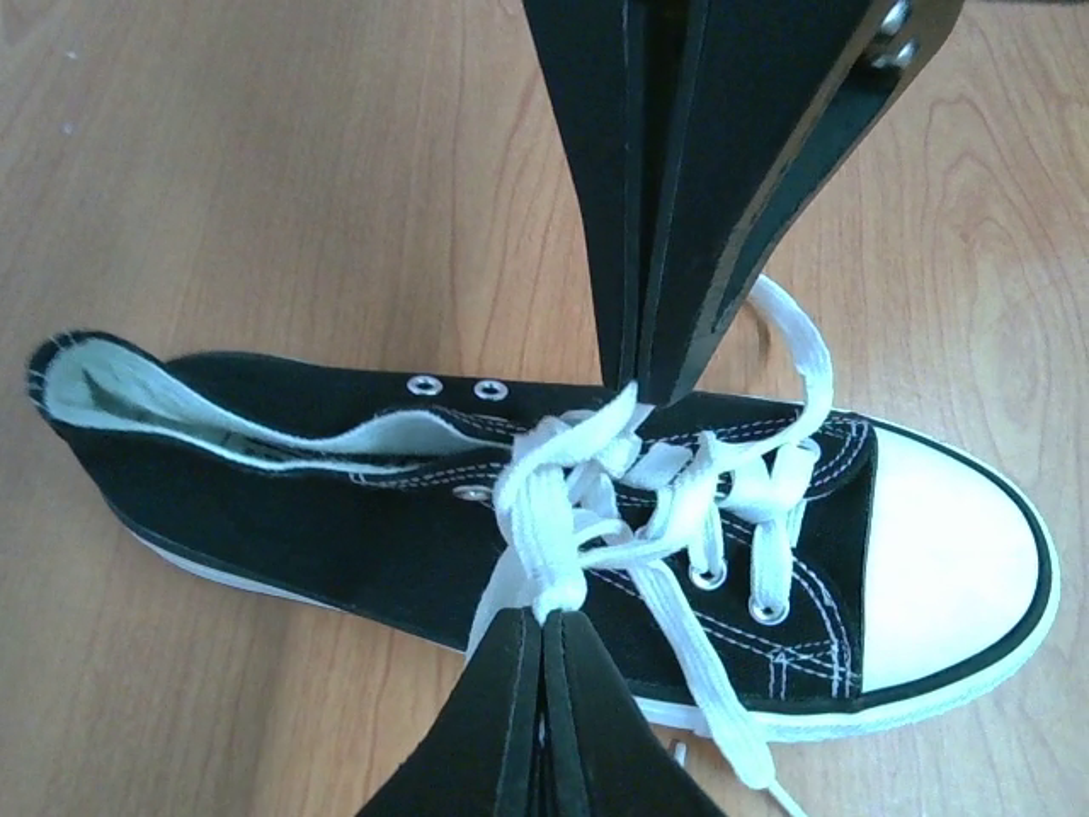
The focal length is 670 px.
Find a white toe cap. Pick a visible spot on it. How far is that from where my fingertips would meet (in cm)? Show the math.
Where the fingertips would meet: pixel (543, 651), depth: about 9.5 cm
White toe cap: pixel (950, 557), depth: about 16.2 cm
Forward = object depth - fingertip depth = 16.2 - 9.5 = 6.7 cm
Right of the fingertips: about 10.1 cm
Down from the fingertips: about 0.1 cm
Distance = sqrt(forward^2 + right^2 + down^2) = sqrt(6.7^2 + 10.1^2 + 0.1^2) = 12.1 cm
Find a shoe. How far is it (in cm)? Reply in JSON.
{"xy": [887, 588], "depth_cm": 16.0}
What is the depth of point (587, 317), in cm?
22.6
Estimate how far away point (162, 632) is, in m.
0.189
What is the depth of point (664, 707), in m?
0.162
